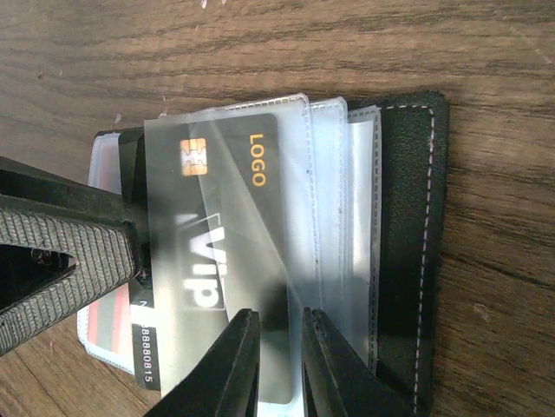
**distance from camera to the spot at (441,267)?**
approx. 3.3 in

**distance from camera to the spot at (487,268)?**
approx. 3.1 in

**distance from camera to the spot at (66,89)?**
approx. 7.5 in

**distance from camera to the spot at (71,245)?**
approx. 3.6 in

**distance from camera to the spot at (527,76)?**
approx. 3.1 in

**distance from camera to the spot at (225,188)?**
approx. 4.3 in

